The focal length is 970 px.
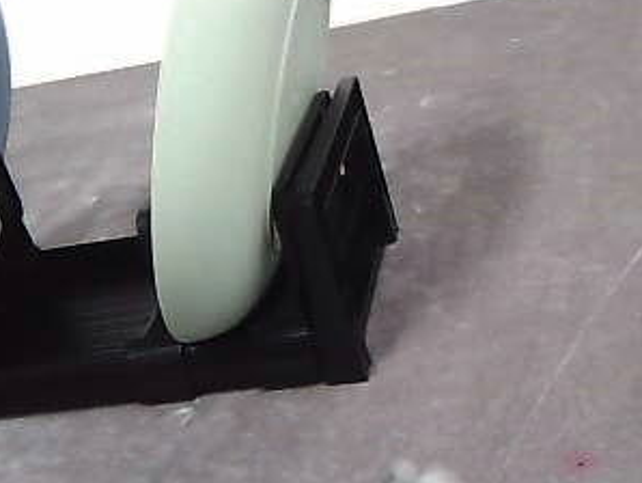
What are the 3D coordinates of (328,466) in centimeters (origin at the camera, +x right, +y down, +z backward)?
(0.2, 7.8, -33.2)

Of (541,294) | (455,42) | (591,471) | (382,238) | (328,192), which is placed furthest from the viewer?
(455,42)

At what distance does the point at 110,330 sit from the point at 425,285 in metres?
0.144

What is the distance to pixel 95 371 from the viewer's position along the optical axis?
0.395m

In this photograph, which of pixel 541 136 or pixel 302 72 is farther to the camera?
pixel 541 136

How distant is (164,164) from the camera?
295mm

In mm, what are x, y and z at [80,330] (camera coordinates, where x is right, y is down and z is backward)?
(-108, 41, -453)

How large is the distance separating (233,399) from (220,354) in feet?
0.064

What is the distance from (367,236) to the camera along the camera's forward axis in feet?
1.394

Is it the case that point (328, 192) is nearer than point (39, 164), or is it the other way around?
point (328, 192)

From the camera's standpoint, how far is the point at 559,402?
0.327m

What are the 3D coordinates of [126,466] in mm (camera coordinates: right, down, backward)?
(-72, 83, -363)

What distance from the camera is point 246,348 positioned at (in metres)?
0.375

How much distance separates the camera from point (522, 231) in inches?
17.14

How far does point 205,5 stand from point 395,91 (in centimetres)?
34.5

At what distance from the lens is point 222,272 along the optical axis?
0.332m

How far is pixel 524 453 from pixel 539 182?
193 millimetres

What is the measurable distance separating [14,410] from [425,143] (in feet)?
0.860

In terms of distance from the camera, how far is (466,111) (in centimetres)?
57.5

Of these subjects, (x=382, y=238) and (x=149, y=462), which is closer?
(x=149, y=462)

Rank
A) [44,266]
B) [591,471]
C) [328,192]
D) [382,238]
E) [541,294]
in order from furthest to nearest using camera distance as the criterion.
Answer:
1. [44,266]
2. [382,238]
3. [541,294]
4. [328,192]
5. [591,471]

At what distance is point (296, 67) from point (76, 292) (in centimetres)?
19.5

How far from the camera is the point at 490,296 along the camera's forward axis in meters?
0.397
